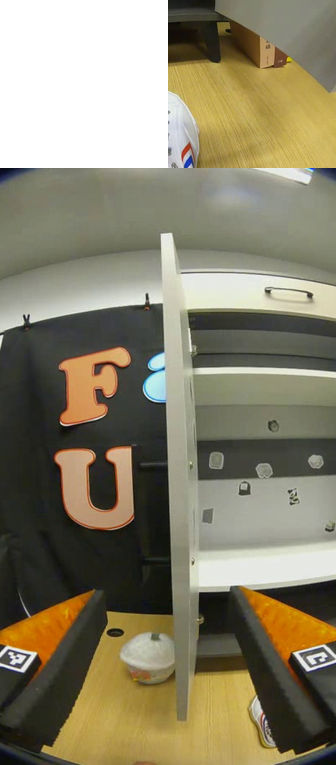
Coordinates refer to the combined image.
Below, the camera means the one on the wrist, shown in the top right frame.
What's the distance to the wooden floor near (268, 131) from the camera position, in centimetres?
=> 21.2cm.
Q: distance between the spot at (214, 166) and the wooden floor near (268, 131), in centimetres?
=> 9.2cm.
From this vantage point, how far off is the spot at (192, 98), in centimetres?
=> 22.3cm.
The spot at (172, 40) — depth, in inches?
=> 14.8in.
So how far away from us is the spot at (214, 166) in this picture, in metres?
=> 0.148m.
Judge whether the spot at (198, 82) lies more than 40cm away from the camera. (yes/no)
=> No.
